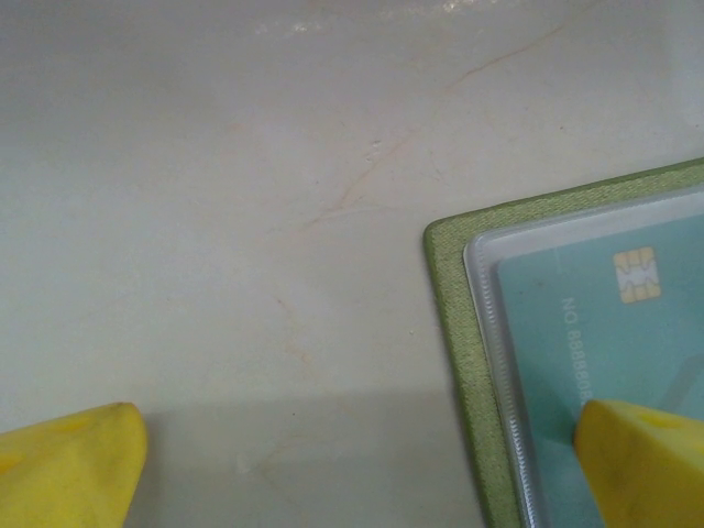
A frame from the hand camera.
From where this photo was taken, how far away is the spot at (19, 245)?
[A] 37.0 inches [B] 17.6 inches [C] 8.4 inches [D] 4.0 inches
[D]
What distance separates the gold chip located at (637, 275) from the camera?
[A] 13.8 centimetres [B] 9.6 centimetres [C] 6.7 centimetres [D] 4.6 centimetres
[B]
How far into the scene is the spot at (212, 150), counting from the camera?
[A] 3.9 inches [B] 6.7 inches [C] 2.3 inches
[A]
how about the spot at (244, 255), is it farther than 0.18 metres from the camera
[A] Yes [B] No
[B]
